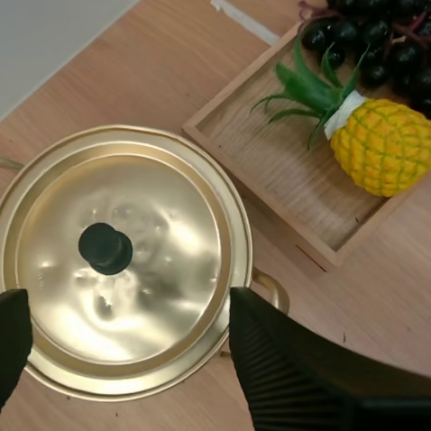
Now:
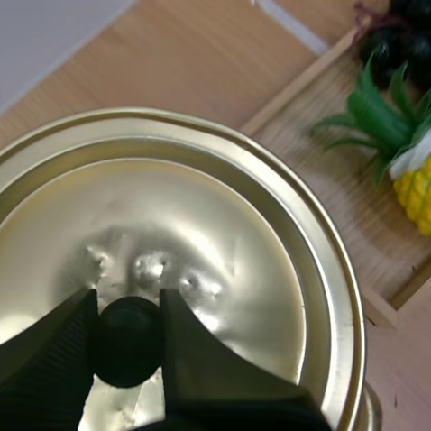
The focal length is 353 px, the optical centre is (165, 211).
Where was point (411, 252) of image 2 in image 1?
[355, 205]
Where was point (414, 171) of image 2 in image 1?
[340, 129]
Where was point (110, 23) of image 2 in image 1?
[100, 35]
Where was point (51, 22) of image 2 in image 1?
[53, 37]
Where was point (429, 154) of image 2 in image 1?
[351, 114]
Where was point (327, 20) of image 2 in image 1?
[282, 18]
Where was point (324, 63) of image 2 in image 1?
[274, 51]
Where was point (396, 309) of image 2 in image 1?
[336, 251]
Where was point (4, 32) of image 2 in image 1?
[15, 47]
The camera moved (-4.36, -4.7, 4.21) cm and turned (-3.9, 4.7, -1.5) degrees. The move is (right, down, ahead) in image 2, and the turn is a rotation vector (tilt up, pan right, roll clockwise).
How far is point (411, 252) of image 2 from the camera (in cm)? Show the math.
In image 1: (355, 205)
Lens distortion: small
Corrected for the turn = (355, 205) rotated by (3.9, -4.7, 1.5) degrees = (320, 186)
Shift in x = 320 - 411 = -91 px
Pixels from centre = 320 - 165 = 155 px
Depth = (focal length * move right - pixels from centre * move ahead) / shift = (353 * (-4.36) - 155 * 4.21) / (-91) = (-1539.08 - 652.55) / (-91) = -2191.63 / (-91) = 24.1 cm
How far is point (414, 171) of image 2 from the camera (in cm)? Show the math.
In image 1: (340, 129)
Lens distortion: small
Corrected for the turn = (340, 129) rotated by (3.9, -4.7, 1.5) degrees = (310, 111)
Shift in x = 310 - 414 = -104 px
Pixels from centre = 310 - 165 = 145 px
Depth = (focal length * move right - pixels from centre * move ahead) / shift = (353 * (-4.36) - 145 * 4.21) / (-104) = (-1539.08 - 610.45) / (-104) = -2149.53 / (-104) = 20.7 cm
